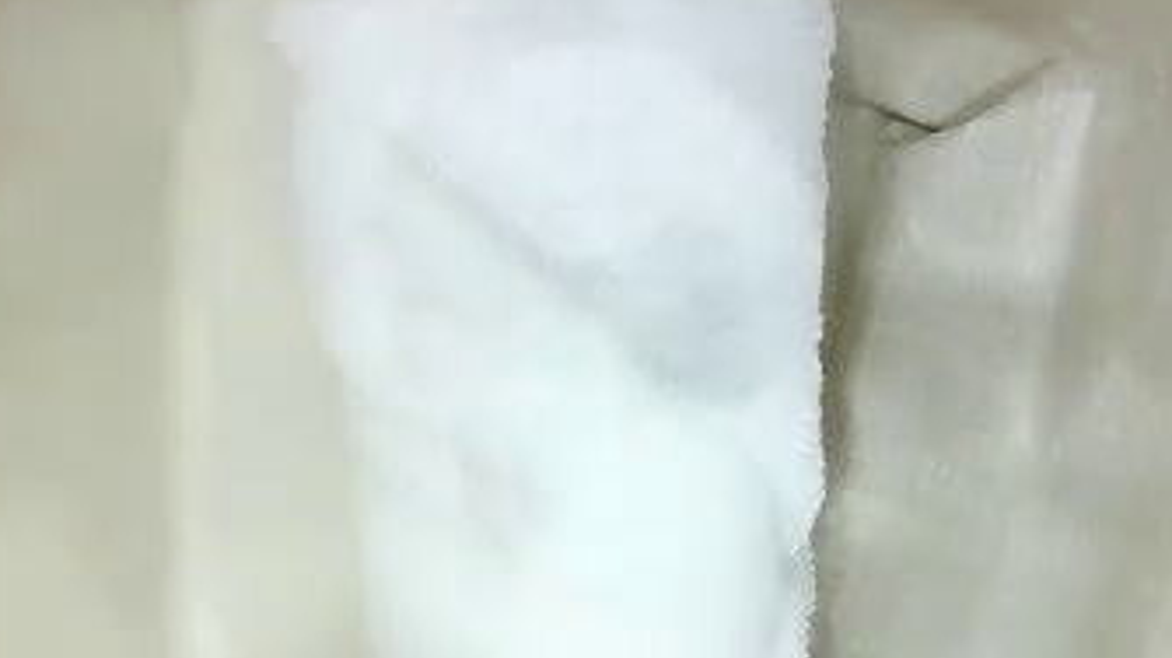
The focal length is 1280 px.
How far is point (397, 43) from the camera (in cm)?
16.0
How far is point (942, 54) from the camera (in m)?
0.226
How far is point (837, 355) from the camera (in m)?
0.268
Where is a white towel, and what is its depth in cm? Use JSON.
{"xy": [561, 428], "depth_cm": 18.2}
